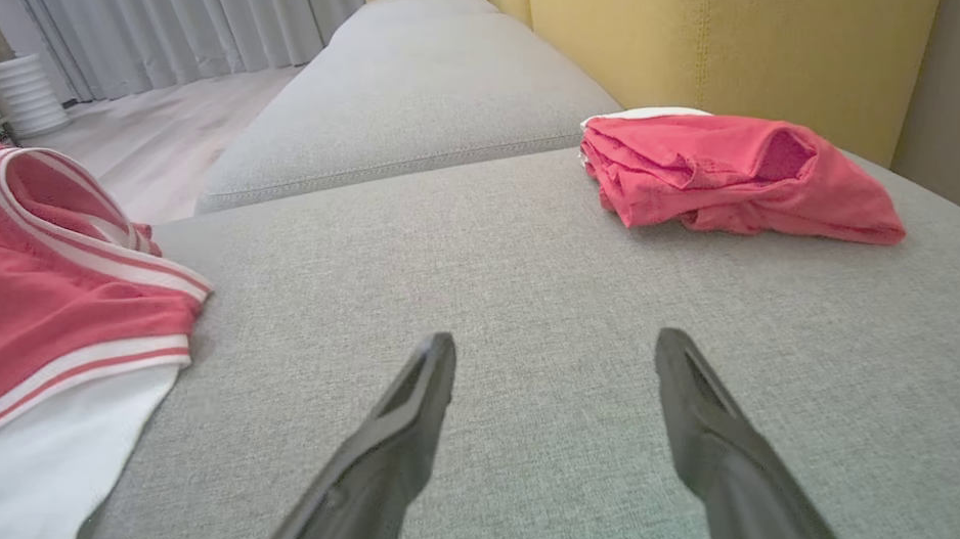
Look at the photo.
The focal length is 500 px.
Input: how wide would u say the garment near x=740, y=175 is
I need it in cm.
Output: 6.7 centimeters.
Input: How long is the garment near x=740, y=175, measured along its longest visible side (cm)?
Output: 17.1 centimeters.
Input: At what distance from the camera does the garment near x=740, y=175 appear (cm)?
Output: 26.2 centimeters.
